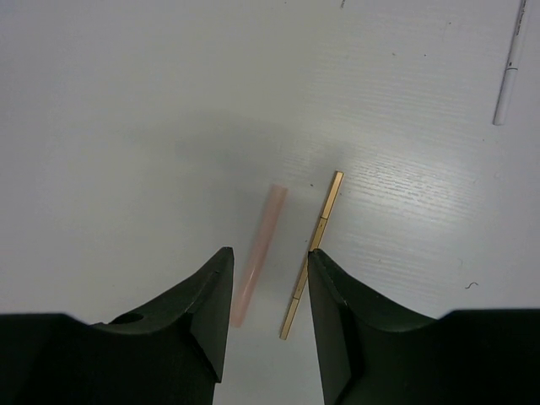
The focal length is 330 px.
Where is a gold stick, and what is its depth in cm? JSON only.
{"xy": [338, 176], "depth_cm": 26.9}
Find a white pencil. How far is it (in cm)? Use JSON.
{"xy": [518, 40], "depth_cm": 24.2}
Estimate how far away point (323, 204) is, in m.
0.276
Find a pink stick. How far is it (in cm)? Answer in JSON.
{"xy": [276, 197], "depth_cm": 28.1}
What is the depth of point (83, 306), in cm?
32.3
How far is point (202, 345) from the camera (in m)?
0.083
